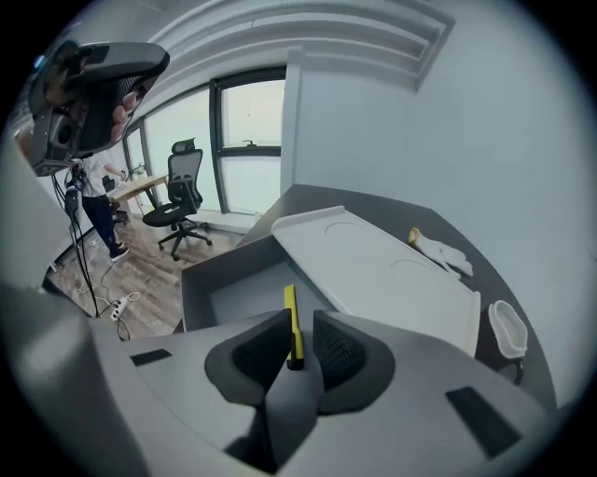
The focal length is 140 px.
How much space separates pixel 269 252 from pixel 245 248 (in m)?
0.038

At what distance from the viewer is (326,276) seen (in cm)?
13.3

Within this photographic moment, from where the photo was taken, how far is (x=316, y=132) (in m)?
1.035

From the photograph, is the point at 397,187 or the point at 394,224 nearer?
the point at 394,224

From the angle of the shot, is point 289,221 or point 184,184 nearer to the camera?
point 289,221

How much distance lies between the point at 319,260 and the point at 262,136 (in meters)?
1.781

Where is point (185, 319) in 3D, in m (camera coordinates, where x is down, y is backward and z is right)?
(0.072, -0.098, -0.106)

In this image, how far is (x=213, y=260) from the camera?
158 millimetres

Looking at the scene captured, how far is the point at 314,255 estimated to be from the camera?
0.512 ft

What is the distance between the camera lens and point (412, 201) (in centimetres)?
85.1

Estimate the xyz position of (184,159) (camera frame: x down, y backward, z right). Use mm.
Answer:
(-949, -1234, -1364)

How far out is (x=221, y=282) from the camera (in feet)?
0.595

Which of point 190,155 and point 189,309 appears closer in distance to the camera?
point 189,309

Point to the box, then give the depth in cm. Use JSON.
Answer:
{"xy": [201, 279], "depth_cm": 15.9}

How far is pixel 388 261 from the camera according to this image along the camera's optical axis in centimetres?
15.1

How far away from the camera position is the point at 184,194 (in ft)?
4.339

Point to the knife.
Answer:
(291,320)

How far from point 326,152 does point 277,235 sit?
4.059 ft

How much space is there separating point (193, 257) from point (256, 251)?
1.585 meters
